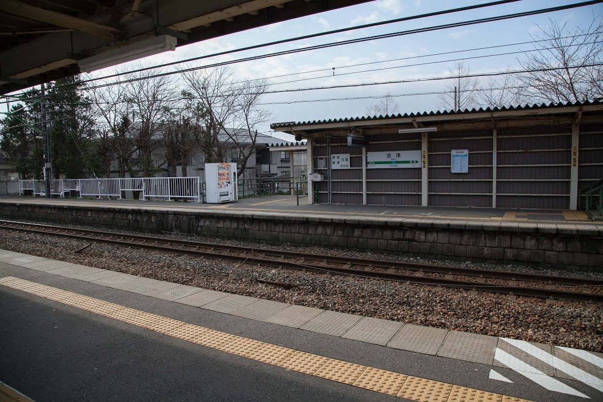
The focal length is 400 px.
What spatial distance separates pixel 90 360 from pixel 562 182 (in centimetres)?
1422

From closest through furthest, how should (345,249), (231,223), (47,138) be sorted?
(345,249) → (231,223) → (47,138)

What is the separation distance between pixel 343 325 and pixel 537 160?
11.4m

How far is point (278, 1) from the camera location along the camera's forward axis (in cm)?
531

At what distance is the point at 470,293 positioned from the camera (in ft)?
23.5

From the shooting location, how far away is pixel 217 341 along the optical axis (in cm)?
487

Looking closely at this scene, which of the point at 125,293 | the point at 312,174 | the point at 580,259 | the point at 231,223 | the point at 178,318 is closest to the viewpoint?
the point at 178,318

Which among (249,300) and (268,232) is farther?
(268,232)

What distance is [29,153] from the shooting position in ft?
123

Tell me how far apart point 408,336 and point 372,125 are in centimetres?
1093

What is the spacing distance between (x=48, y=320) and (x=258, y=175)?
1174 inches

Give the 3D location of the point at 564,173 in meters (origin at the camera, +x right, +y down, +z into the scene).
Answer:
(8.60, -0.89, 13.22)

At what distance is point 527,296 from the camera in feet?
22.8

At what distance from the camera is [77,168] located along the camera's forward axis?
3197 centimetres

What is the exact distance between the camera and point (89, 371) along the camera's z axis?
4172 mm

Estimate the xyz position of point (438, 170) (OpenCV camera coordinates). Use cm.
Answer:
(510, -114, 1505)

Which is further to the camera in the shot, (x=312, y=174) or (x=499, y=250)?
(x=312, y=174)

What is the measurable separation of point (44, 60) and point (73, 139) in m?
25.0

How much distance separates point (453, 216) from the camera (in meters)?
12.3

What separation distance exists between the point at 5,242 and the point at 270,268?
10.2 meters

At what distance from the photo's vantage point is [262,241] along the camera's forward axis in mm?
13375

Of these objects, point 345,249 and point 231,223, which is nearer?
point 345,249

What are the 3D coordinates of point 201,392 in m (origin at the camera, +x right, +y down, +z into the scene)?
(-0.93, 1.77, 3.74)
